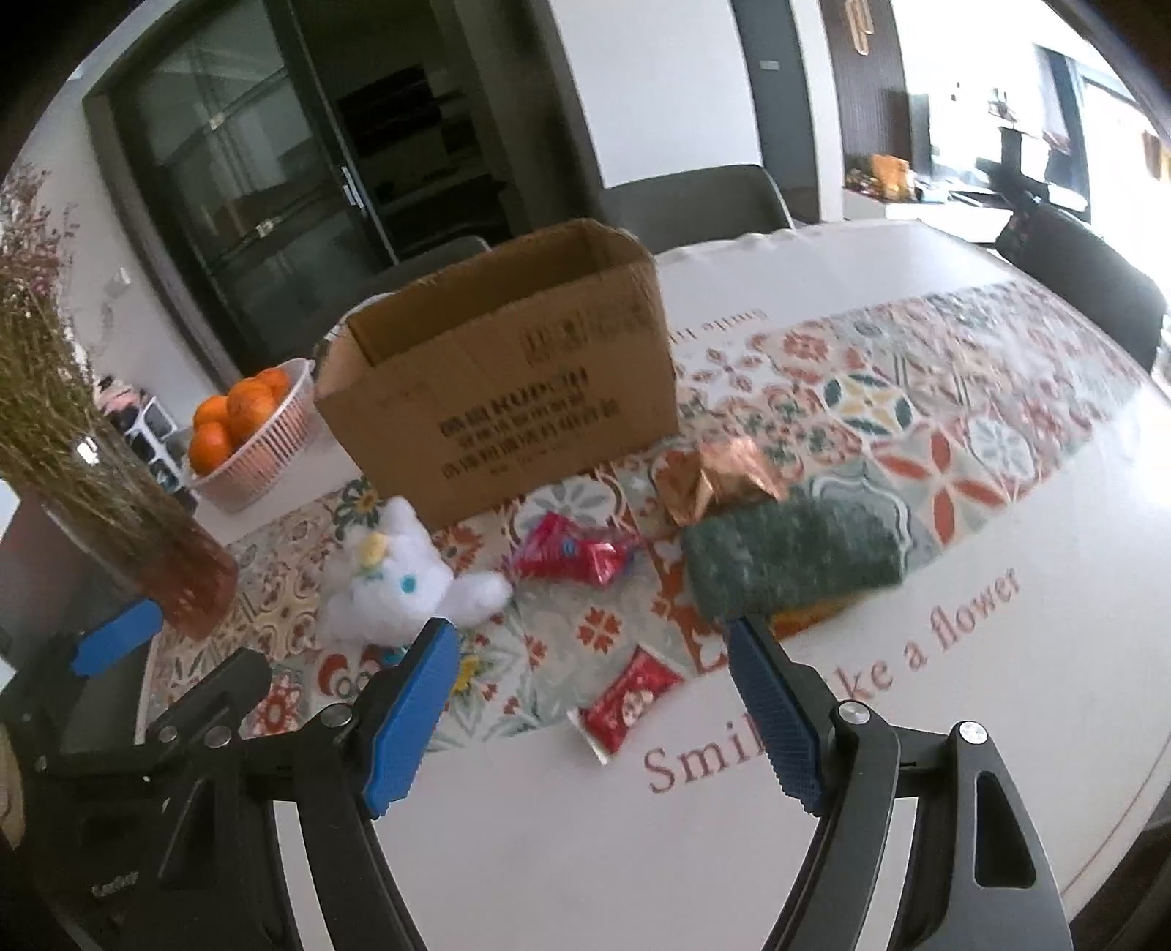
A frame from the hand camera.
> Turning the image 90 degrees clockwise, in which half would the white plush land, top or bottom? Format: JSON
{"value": "top"}
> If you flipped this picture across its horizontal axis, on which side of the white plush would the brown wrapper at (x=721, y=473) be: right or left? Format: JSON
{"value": "right"}
